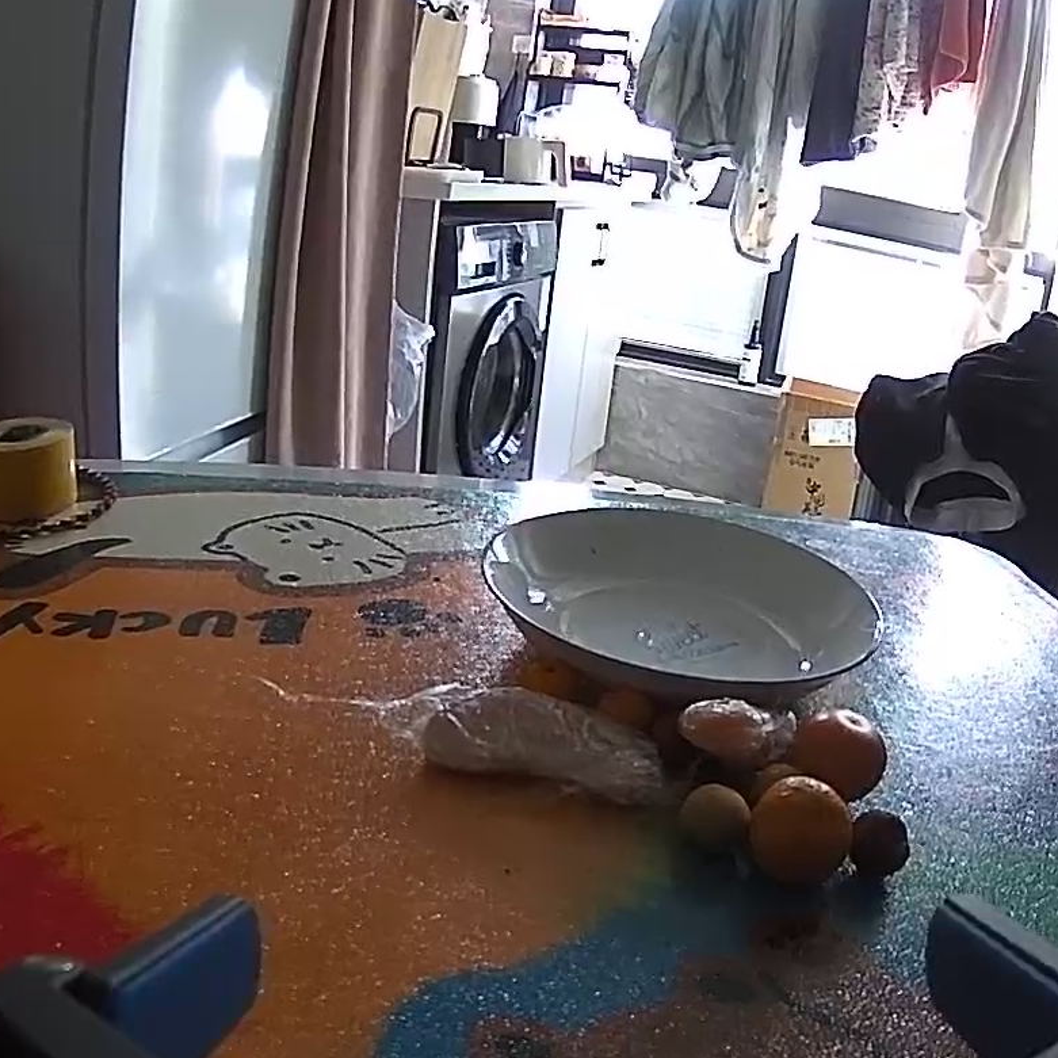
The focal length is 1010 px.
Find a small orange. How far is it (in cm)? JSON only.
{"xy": [802, 827], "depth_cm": 35.5}
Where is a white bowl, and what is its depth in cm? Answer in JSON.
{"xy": [682, 607], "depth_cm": 55.8}
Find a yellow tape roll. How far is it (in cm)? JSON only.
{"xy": [19, 466], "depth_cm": 56.1}
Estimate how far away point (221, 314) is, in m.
1.197
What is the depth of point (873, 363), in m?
2.848
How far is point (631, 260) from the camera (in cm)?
286.1
